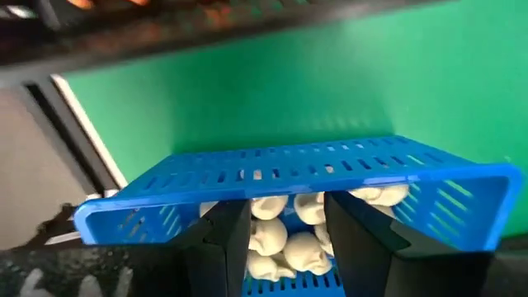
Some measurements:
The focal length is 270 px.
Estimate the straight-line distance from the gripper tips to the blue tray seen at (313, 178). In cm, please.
1.8 cm
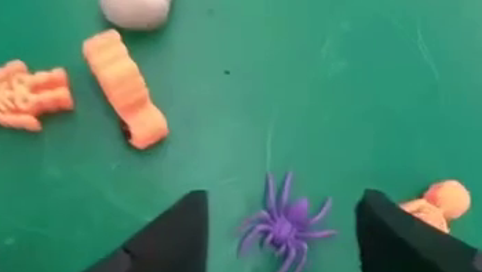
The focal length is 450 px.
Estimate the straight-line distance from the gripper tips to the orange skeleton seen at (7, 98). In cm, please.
8.9 cm
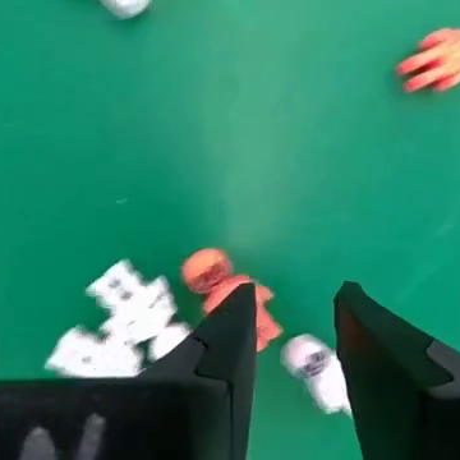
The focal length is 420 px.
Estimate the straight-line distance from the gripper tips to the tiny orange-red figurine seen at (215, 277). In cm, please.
3.9 cm
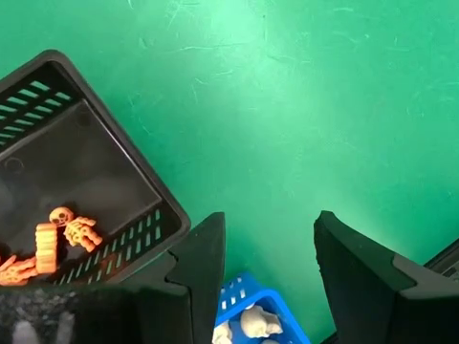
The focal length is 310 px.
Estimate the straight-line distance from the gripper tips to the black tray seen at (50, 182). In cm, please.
16.5 cm
